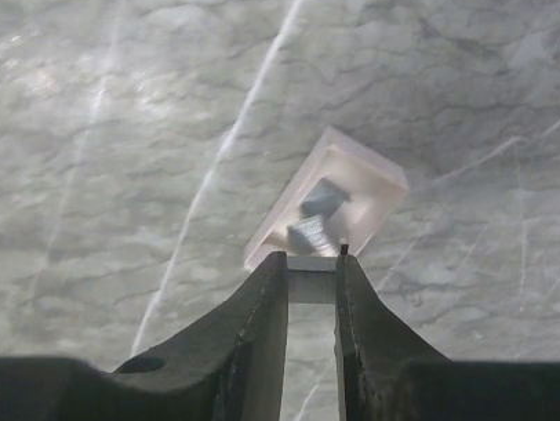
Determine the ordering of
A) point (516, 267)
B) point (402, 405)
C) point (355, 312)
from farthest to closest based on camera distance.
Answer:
point (516, 267) > point (355, 312) > point (402, 405)

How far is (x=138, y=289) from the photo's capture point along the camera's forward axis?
0.204 meters

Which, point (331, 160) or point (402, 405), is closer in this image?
point (402, 405)

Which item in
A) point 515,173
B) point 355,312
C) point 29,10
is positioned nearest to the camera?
point 355,312

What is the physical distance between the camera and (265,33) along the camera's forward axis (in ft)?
0.512

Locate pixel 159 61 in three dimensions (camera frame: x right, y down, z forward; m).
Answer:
(-0.035, -0.043, 0.161)

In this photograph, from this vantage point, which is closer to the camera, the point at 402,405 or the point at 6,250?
the point at 402,405

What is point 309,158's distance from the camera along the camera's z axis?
17.5 cm

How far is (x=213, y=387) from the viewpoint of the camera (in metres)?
0.063

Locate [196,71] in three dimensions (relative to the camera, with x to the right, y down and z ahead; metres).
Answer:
(-0.024, -0.041, 0.162)

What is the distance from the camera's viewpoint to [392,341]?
8.5 cm

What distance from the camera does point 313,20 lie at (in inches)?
6.05

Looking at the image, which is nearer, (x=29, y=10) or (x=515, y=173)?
(x=29, y=10)

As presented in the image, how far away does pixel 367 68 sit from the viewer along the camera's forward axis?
161 mm

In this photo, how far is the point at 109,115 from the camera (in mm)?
169

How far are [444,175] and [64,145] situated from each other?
12.3 cm

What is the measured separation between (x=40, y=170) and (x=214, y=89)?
6.3 cm

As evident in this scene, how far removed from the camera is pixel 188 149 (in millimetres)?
175

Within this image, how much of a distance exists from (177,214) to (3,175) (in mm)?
55

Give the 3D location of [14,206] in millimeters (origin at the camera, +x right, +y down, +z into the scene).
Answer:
(-87, -1, 186)

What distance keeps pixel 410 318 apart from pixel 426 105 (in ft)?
0.289

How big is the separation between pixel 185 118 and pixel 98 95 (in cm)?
2.6

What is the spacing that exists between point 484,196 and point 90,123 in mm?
131
